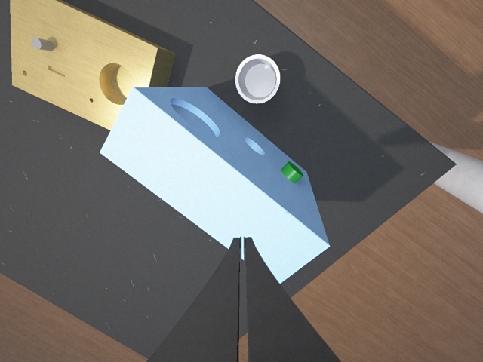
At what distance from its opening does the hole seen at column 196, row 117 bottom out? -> approximately 0.7 cm
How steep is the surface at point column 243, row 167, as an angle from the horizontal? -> approximately 90 degrees
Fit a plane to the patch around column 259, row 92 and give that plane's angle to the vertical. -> approximately 89 degrees
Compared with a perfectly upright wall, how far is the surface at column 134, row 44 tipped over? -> approximately 90 degrees
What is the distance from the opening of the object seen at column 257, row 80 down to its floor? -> approximately 4.3 cm
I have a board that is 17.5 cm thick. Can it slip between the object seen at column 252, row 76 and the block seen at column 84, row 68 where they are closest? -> nope
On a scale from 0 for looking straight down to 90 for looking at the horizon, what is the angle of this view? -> approximately 24 degrees
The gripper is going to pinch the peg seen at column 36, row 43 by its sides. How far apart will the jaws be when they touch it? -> approximately 1.3 cm
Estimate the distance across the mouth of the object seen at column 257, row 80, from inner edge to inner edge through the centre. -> approximately 4.5 cm
